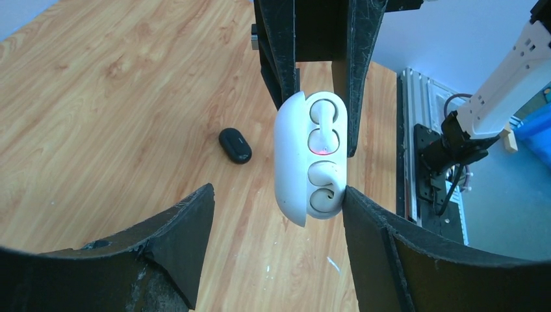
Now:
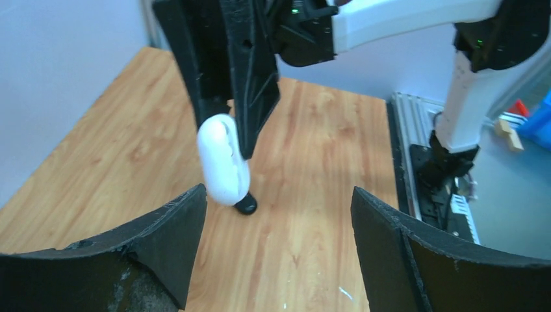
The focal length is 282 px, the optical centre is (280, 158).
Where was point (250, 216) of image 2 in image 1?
[241, 166]
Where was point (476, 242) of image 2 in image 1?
[464, 231]
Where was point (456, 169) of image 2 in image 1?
[468, 156]
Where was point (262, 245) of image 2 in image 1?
[251, 199]
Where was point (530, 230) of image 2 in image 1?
[512, 229]
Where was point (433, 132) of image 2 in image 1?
[454, 114]
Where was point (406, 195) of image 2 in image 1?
[403, 175]
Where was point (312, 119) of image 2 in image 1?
[321, 76]
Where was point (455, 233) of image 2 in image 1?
[447, 220]
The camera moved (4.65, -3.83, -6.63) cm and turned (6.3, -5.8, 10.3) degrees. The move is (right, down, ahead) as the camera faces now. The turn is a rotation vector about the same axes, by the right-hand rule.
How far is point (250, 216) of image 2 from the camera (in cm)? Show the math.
Same point in image 1: (241, 166)
Lens distortion: small
With the camera's turn undone = (241, 166) rotated by (-6.3, 5.8, -10.3) degrees = (274, 201)
Shift in x = 274 − 250 = 24 px
Pixels from centre = 274 − 280 = -6 px
Depth = (focal length × move right − pixels from centre × move ahead) / shift = (282 × 4.65 − (-6) × (-6.63)) / 24 = (1311.3 − 39.78) / 24 = 1271.52 / 24 = 53.0 cm
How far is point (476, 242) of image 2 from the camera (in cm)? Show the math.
Same point in image 1: (464, 231)
Lens distortion: small
With the camera's turn undone = (464, 231) rotated by (-6.3, 5.8, -10.3) degrees = (529, 231)
Shift in x = 529 − 476 = 53 px
Pixels from centre = 529 − 280 = 249 px
Depth = (focal length × move right − pixels from centre × move ahead) / shift = (282 × 4.65 − 249 × (-6.63)) / 53 = (1311.3 − (-1650.87)) / 53 = 2962.17 / 53 = 55.9 cm
